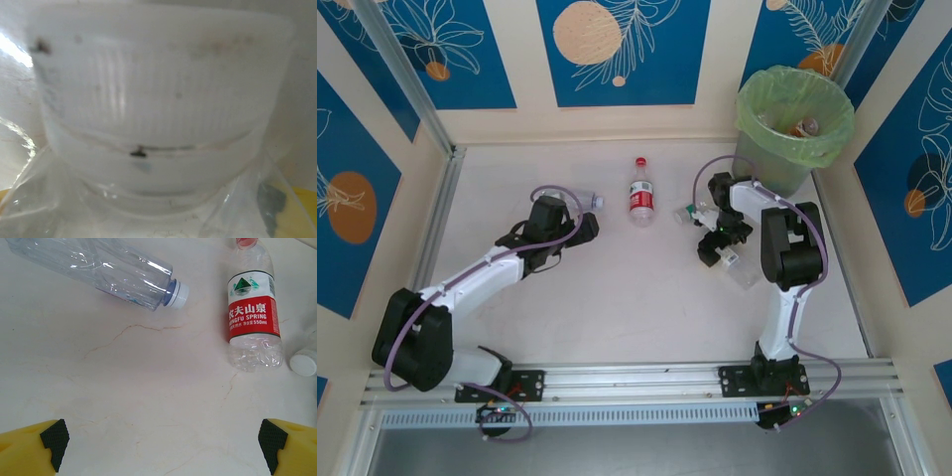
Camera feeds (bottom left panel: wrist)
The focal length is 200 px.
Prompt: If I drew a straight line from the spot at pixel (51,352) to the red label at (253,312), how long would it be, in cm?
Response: 23.6 centimeters

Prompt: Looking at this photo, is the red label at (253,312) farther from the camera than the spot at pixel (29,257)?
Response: Yes

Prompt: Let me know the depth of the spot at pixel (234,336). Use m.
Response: 0.253 meters

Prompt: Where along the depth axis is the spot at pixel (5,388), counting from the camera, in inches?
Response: 6.7 inches

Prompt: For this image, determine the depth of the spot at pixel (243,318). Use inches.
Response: 9.7 inches

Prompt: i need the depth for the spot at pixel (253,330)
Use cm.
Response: 23.8 centimeters

